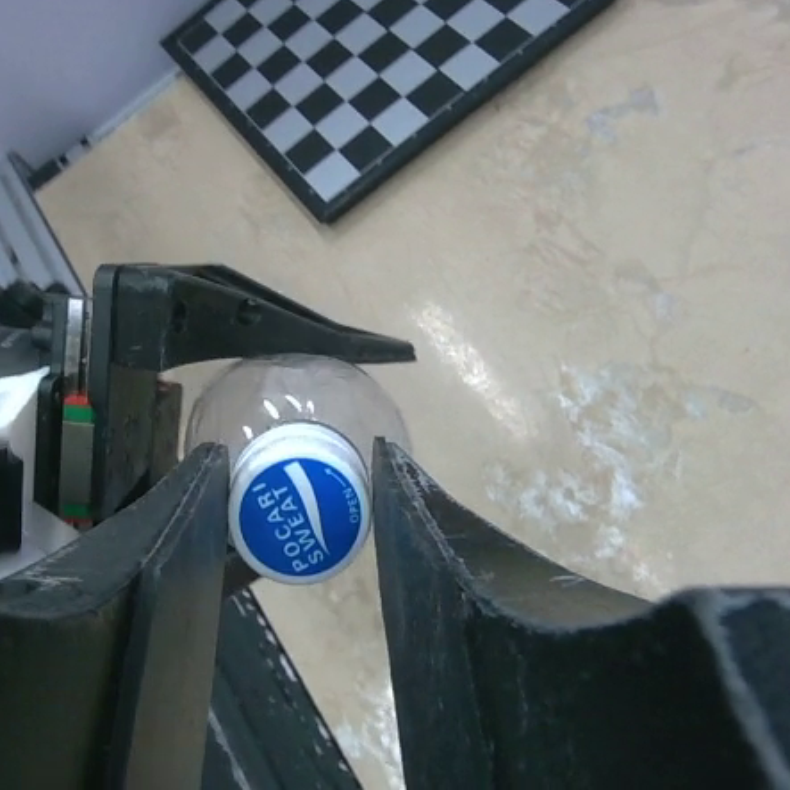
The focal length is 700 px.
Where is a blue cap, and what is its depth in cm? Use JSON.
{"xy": [298, 491], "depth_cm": 14.0}
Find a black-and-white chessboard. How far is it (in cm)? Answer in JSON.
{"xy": [353, 45], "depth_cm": 62.1}
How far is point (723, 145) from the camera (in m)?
0.498
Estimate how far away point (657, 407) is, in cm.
45.0
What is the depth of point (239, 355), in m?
0.199
